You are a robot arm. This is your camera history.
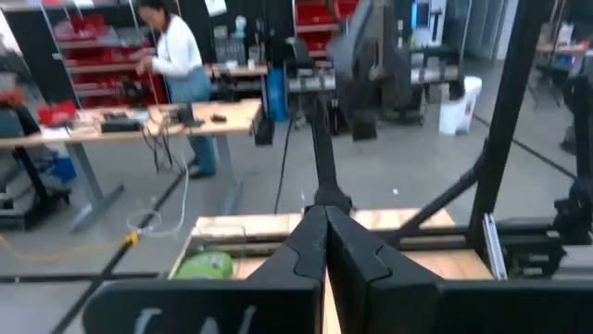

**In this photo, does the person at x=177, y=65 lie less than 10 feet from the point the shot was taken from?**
Yes

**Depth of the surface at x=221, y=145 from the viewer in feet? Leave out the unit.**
8.3

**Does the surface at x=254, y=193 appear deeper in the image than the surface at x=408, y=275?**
Yes

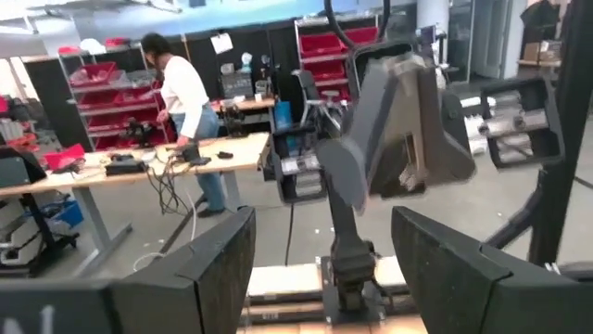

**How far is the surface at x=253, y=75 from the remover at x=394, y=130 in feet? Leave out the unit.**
16.5

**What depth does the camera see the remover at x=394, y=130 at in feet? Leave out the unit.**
0.4

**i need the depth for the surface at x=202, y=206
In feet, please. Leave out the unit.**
10.2

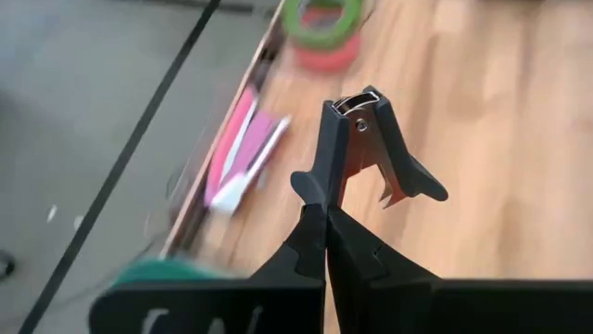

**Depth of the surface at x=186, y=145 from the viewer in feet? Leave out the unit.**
5.0

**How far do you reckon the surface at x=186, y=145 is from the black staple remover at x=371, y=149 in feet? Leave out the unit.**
5.0

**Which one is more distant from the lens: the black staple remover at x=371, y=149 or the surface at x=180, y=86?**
surface at x=180, y=86

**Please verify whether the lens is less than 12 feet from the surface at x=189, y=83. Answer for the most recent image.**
Yes

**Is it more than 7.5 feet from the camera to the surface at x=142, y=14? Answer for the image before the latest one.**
Yes

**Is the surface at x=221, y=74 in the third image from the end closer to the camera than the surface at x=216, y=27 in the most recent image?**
No

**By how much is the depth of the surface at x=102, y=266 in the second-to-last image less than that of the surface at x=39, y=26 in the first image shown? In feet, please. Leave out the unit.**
6.6

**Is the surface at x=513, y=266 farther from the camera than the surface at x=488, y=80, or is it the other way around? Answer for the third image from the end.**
surface at x=488, y=80

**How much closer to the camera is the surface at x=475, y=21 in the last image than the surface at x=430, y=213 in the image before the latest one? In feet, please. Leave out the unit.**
6.8

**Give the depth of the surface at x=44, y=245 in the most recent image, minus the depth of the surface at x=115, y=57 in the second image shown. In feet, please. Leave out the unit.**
-10.9

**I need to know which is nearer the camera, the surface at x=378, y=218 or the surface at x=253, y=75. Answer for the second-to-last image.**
surface at x=378, y=218

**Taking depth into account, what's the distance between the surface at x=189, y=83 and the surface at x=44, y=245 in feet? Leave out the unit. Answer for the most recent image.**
3.5

